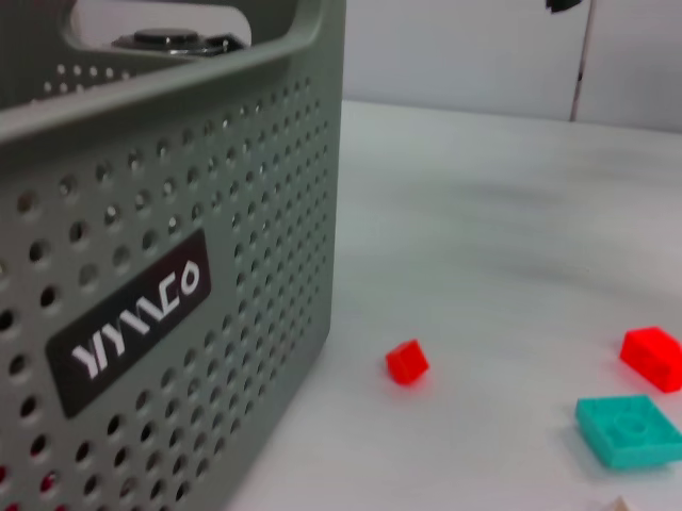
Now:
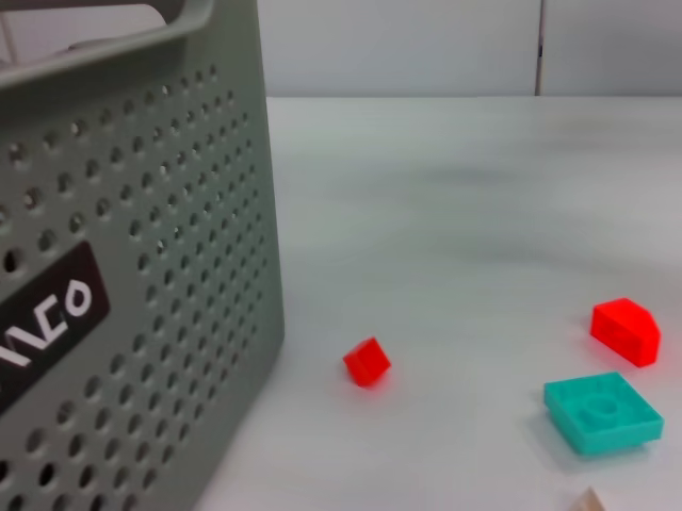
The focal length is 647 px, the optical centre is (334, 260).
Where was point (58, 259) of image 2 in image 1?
[180, 242]
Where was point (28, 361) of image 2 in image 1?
[148, 329]
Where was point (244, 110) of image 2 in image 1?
[325, 118]
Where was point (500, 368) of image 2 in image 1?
[532, 381]
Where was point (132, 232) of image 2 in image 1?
[234, 223]
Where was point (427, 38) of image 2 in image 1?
[473, 54]
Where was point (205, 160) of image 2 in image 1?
[292, 162]
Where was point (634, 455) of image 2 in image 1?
[656, 473]
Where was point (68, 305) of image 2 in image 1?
[183, 283]
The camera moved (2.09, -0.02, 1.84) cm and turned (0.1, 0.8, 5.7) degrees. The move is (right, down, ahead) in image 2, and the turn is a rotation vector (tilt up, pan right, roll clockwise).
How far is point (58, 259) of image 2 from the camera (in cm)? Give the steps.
Same point in image 1: (180, 242)
Lens distortion: small
Corrected for the turn = (180, 242) rotated by (-0.1, -0.8, -5.7) degrees = (169, 259)
Parallax in x = 169 - 58 = 111 px
Pixels from centre = 169 - 334 = -165 px
Depth = (focal length * move right - pixels from centre * move ahead) / parallax = (647 * 2.09 - (-165) * 1.84) / 111 = (1352.23 - (-303.6)) / 111 = 1655.83 / 111 = 14.9 cm
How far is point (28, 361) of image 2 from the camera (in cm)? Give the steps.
Same point in image 1: (148, 329)
Lens distortion: small
Corrected for the turn = (148, 329) rotated by (-0.1, -0.8, -5.7) degrees = (146, 349)
Parallax in x = 146 - 28 = 118 px
Pixels from centre = 146 - 334 = -188 px
Depth = (focal length * move right - pixels from centre * move ahead) / parallax = (647 * 2.09 - (-188) * 1.84) / 118 = (1352.23 - (-345.92)) / 118 = 1698.15 / 118 = 14.4 cm
